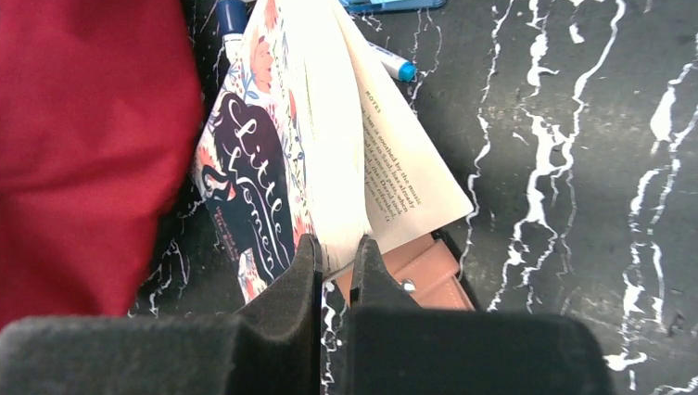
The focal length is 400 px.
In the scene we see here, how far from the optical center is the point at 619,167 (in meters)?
0.215

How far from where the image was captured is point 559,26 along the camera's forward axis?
221 millimetres

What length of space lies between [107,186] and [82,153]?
0.025 meters

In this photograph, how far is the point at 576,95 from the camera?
221 millimetres

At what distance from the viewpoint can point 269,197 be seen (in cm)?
21.5

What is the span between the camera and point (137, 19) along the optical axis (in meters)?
0.261

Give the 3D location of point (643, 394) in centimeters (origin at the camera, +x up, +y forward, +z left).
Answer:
(-11.3, 22.0, -16.8)

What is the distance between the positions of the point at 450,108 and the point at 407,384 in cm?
23.9

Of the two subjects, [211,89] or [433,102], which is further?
[211,89]

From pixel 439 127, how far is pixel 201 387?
241mm

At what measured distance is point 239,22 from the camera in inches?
11.59

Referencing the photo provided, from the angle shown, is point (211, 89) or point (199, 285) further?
point (199, 285)

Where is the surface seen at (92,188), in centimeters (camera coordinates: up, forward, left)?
(0.6, 25.8, 16.2)

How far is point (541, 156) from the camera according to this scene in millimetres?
231

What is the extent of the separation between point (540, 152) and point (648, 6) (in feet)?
0.298

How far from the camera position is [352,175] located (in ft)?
0.484

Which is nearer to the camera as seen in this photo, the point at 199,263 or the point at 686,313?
the point at 686,313

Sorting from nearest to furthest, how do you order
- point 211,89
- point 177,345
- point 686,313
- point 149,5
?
point 177,345 < point 686,313 < point 149,5 < point 211,89

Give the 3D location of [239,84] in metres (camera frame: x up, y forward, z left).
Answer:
(0.060, 0.217, 0.058)

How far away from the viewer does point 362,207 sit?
14.5 cm

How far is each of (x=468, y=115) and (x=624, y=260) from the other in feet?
0.398

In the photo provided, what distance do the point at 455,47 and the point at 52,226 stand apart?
276 millimetres

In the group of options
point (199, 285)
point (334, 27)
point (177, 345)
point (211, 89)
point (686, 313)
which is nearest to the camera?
point (177, 345)
